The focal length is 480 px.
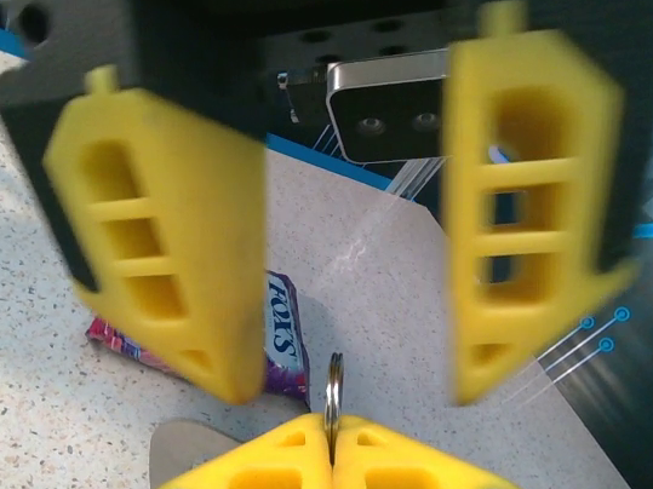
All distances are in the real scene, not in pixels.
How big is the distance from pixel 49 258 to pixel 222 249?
0.287m

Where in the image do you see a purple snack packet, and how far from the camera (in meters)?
(282, 333), 0.357 meters

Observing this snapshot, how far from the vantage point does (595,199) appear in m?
0.061

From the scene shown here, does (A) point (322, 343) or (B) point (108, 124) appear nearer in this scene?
(B) point (108, 124)

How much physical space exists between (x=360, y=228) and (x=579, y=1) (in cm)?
59.6

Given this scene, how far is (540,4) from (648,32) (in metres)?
0.012

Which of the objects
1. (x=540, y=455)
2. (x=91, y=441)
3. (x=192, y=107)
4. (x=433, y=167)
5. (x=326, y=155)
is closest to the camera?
(x=192, y=107)

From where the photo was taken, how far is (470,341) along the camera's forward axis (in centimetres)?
7.4

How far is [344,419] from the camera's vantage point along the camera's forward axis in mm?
86

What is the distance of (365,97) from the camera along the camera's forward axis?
0.151 meters

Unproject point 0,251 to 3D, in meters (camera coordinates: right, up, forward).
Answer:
(-0.213, -0.004, 0.308)

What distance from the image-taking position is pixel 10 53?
20.21 inches

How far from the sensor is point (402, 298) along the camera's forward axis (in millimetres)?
568

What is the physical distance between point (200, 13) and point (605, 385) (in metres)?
0.658

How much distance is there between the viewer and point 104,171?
0.245 ft

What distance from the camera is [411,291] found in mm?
594

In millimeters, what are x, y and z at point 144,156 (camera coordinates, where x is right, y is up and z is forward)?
(-27, 13, 71)

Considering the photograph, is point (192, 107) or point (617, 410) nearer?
point (192, 107)
